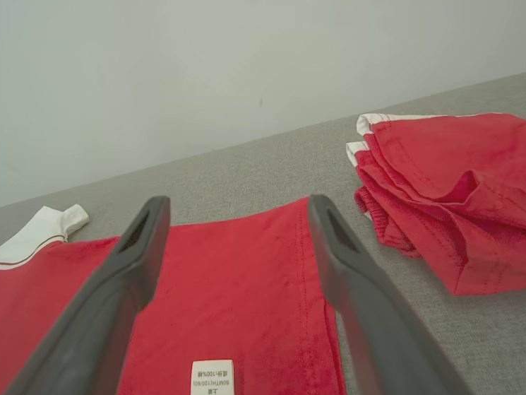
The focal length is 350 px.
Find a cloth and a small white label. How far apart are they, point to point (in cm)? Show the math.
Cloth: at (499, 200), depth ≈ 18.5 cm
Small white label: at (210, 373), depth ≈ 19.5 cm
Offset across the image ≈ 18.4 cm
Depth offset = 19.5 - 18.5 = 1.0 cm
Straight-line distance = √(offset across the image² + depth offset²) = √(18.4² + 1.0²) = 18.4 cm
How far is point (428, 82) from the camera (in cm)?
58.8
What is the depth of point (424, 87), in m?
0.593
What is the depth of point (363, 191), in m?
0.265
